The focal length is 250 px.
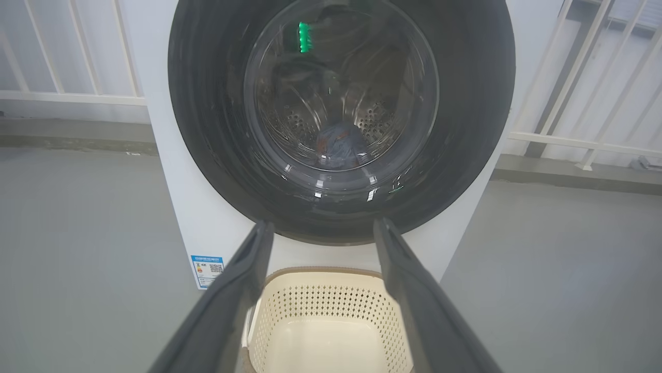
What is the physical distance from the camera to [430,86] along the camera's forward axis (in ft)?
1.234

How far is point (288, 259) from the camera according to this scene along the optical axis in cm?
53.9

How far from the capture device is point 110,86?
973mm

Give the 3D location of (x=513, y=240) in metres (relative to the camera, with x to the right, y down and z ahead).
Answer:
(0.647, 0.208, 0.871)

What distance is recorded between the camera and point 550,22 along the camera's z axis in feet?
1.075

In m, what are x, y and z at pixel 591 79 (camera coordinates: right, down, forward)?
(1.287, -0.503, 1.160)

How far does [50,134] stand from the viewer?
0.992 m

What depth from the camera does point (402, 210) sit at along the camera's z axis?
1.410 feet

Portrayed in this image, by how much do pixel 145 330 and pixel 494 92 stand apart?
763 mm

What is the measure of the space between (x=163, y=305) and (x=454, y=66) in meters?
0.735

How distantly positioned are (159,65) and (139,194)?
0.723 m

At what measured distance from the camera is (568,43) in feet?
3.662

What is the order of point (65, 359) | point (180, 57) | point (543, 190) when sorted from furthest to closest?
point (543, 190), point (65, 359), point (180, 57)

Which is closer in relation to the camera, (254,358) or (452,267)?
(254,358)

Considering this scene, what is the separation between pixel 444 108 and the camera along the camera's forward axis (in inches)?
14.44

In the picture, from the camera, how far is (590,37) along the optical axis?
1047 mm

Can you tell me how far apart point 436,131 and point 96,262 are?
0.868m

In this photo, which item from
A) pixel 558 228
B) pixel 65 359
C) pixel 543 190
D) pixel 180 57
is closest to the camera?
pixel 180 57

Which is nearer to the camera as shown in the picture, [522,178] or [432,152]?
[432,152]

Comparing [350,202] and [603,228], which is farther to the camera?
[603,228]

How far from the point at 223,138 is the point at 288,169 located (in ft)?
0.392

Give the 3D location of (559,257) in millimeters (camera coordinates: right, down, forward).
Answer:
(764, 252, 807)

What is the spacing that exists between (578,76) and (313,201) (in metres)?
1.527
